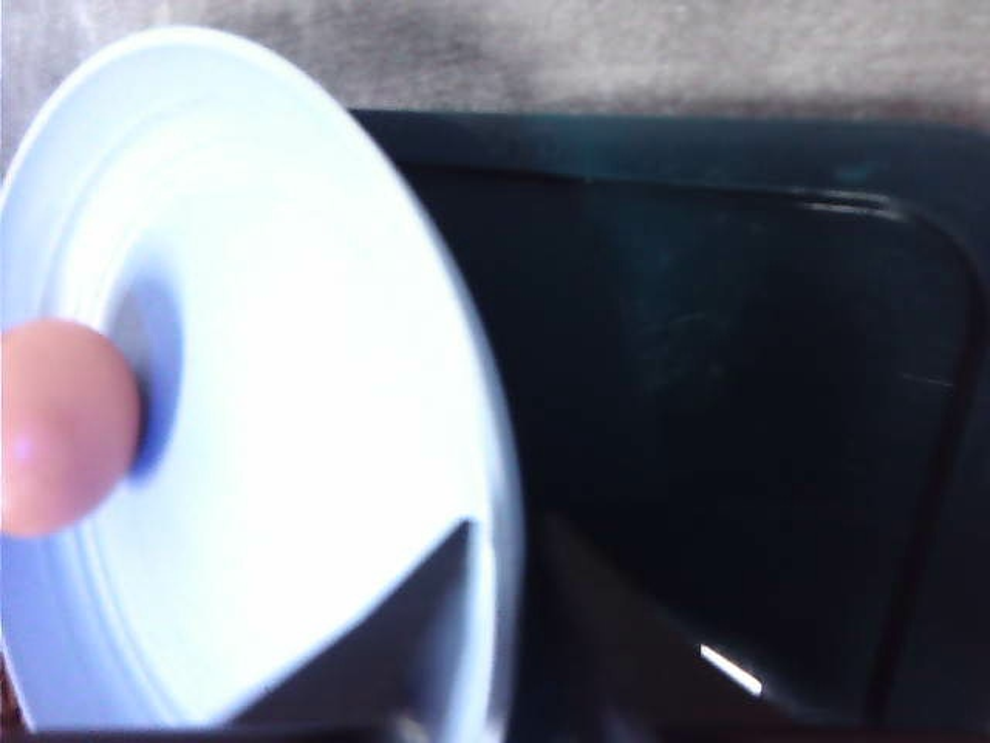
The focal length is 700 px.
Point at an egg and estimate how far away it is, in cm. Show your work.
Location: (70, 403)
Opposite edges: (70, 322), (70, 523)
Apparent span = 523 − 322 = 201 px
True span ≈ 4.9 cm
Distance from the camera = focal length × true span / apparent span = 700 × 4.9 / 201 = 17.1 cm
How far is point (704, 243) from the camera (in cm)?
10.6
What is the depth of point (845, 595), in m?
0.099
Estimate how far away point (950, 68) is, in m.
0.088
